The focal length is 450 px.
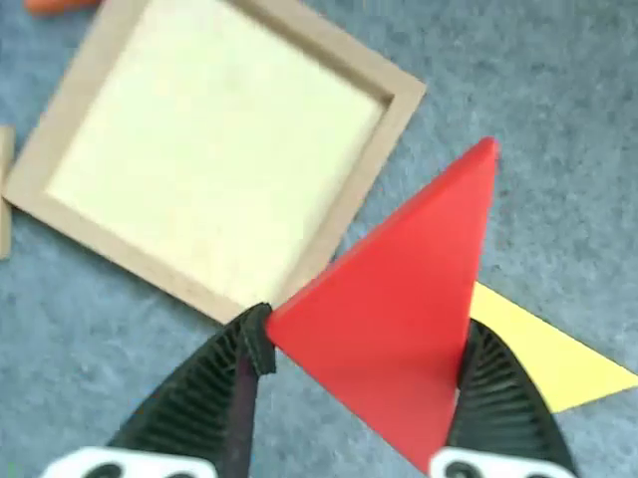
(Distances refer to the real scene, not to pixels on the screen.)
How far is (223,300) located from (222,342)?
0.07m

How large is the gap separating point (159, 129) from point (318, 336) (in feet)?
0.39

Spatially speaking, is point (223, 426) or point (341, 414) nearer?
point (223, 426)

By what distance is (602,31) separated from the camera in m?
0.20

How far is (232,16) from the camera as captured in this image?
0.18 m

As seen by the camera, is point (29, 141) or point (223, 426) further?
point (29, 141)

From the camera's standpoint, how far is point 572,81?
7.68 inches

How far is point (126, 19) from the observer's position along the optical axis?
17.3cm

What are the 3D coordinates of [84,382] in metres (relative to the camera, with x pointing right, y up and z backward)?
(-0.099, -0.058, -0.182)

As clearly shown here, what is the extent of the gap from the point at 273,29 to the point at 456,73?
0.08 m

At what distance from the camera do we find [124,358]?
0.601 ft

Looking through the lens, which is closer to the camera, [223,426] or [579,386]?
[223,426]

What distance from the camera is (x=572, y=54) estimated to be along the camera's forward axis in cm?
19.5

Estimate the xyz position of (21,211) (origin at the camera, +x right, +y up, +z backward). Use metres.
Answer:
(-0.124, 0.011, -0.180)

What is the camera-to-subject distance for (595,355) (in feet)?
0.63

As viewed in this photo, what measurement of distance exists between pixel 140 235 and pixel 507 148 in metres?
0.16

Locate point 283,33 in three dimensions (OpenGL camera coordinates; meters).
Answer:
(-0.018, 0.082, -0.179)

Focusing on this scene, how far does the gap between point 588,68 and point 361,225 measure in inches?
4.74

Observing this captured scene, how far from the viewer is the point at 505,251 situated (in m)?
0.19

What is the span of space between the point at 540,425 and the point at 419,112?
0.460 ft

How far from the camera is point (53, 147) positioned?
17.3 centimetres
